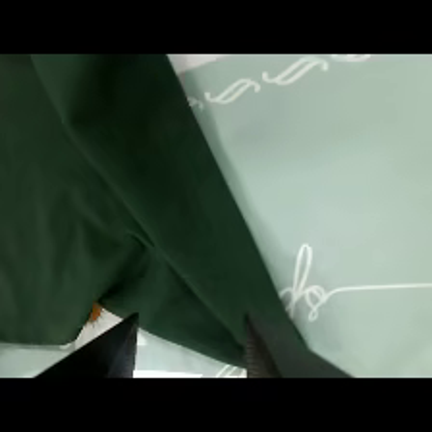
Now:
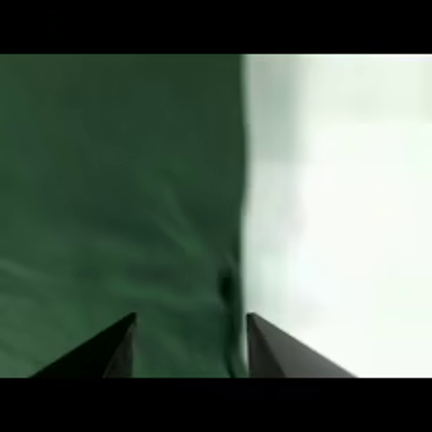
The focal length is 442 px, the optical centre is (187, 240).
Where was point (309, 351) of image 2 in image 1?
on the gripper
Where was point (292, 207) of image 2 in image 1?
out of view
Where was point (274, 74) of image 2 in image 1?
out of view
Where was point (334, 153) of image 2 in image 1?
out of view
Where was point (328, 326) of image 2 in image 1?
out of view
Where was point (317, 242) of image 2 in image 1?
out of view
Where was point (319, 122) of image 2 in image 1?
out of view
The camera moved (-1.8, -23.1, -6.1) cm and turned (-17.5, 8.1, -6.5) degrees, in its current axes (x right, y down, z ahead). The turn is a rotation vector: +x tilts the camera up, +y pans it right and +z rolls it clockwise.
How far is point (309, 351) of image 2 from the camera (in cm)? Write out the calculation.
In image 1: it moves with the camera, so can't triangulate
Estimated depth: about 15.1 cm
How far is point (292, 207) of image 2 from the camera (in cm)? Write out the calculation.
In image 1: out of view, so can't triangulate
Estimated depth: about 19.7 cm
